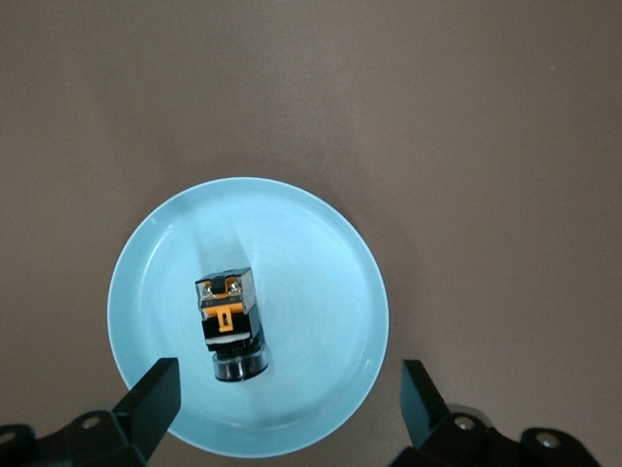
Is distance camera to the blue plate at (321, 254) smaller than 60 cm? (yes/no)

Yes.

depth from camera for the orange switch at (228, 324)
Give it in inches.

Around 8.9 in.

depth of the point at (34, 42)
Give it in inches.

Depth: 10.2 in.

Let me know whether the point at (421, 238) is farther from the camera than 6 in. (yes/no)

Yes.

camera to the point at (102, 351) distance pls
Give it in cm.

27.0 cm from the camera.

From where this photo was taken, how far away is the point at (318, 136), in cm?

The point at (318, 136) sits about 25.6 cm away.

